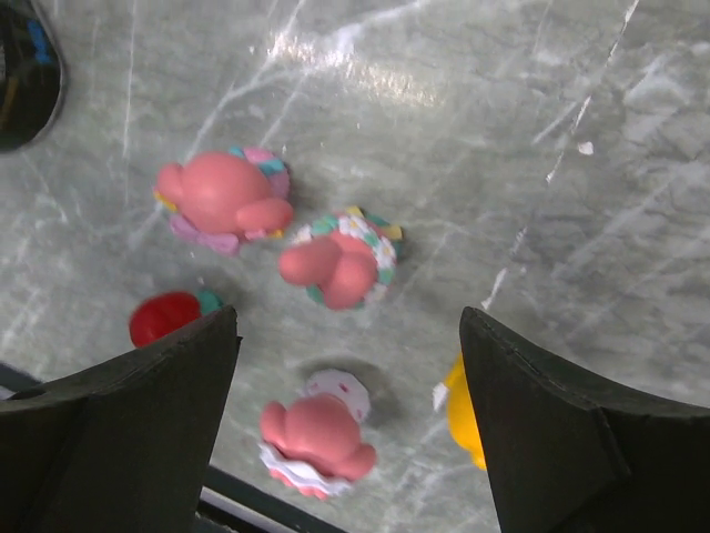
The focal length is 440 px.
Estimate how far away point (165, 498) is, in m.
0.097
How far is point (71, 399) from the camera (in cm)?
7.1
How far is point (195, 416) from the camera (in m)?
0.112
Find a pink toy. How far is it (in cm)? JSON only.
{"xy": [314, 450], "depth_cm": 19.5}
